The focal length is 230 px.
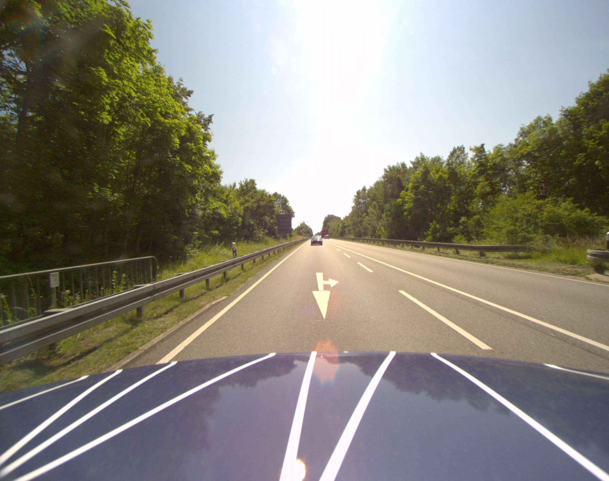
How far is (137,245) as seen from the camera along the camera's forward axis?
511 inches

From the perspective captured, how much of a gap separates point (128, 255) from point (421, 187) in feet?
94.5

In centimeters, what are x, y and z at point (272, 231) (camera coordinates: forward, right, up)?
(4153, -557, 152)

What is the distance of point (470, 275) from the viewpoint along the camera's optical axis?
8.44m

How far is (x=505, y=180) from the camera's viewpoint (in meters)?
20.2

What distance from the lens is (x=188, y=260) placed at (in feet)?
43.9

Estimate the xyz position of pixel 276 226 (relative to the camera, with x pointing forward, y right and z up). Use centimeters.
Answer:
(4291, -496, 263)

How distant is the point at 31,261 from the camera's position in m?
6.81

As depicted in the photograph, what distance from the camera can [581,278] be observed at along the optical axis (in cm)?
686

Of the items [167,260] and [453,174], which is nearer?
[167,260]

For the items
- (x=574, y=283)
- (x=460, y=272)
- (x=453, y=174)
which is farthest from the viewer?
(x=453, y=174)

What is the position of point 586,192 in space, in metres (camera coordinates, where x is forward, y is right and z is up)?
(14.68, 18.92, 3.21)

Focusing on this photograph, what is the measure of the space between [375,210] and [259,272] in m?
39.8

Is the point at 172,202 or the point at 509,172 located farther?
the point at 509,172

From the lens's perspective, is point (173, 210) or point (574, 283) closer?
point (574, 283)

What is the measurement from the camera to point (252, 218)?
27782 mm

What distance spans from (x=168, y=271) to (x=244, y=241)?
15779mm

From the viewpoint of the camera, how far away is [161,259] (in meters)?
11.7

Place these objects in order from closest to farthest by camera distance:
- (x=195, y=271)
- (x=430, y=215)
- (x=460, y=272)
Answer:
1. (x=460, y=272)
2. (x=195, y=271)
3. (x=430, y=215)

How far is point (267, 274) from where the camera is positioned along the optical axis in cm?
1003

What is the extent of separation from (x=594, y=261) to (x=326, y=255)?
13.3 meters

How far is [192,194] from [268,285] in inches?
341

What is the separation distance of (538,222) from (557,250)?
2.72 meters
